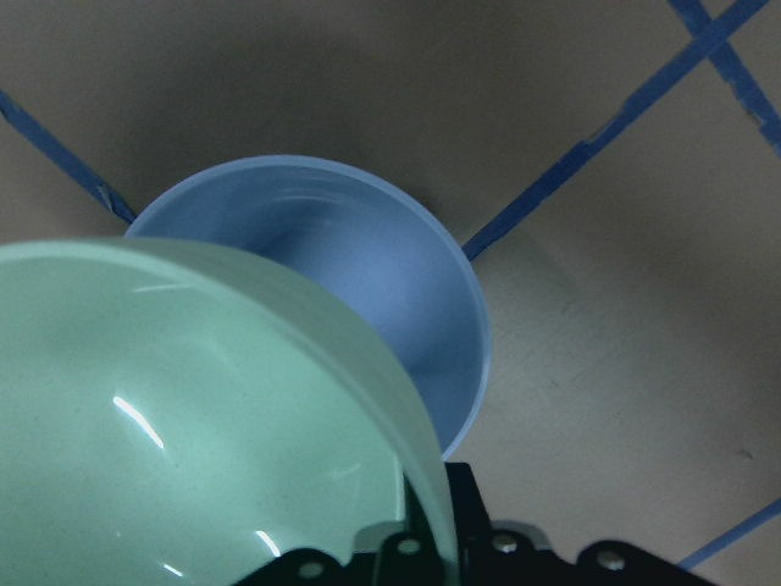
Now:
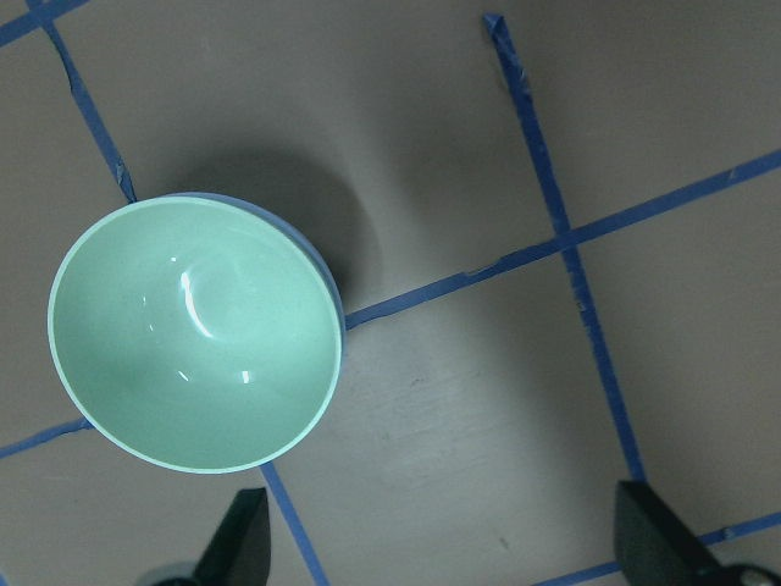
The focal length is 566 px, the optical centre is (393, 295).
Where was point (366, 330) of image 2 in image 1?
[481, 266]
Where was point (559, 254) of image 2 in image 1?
[706, 62]
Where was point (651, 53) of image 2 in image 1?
out of view
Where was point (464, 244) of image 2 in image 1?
[571, 103]
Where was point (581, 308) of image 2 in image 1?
[758, 122]
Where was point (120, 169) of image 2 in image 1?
[103, 190]
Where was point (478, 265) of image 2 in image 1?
[600, 122]
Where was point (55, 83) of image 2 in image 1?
out of view
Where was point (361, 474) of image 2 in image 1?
[539, 439]
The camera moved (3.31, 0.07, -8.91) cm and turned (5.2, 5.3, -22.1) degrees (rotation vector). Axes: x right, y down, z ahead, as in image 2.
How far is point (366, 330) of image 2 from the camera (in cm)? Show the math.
In image 1: (481, 266)
Lens distortion: small
Corrected for the turn = (481, 266) rotated by (-5.2, -5.3, 22.1) degrees = (424, 341)
Shift in x = 424 - 366 = 58 px
Pixels from centre = 424 - 393 = 31 px
Depth = (focal length · move right - pixels from centre · move ahead) / shift = (566 · 3.31 - 31 · (-8.91)) / 58 = (1873.46 - (-276.21)) / 58 = 2149.67 / 58 = 37.1 cm
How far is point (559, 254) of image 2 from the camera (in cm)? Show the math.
In image 1: (706, 62)
Lens distortion: small
Corrected for the turn = (706, 62) rotated by (-5.2, -5.3, 22.1) degrees = (685, 243)
Shift in x = 685 - 559 = 126 px
Pixels from centre = 685 - 393 = 292 px
Depth = (focal length · move right - pixels from centre · move ahead) / shift = (566 · 3.31 - 292 · (-8.91)) / 126 = (1873.46 - (-2601.72)) / 126 = 4475.18 / 126 = 35.5 cm
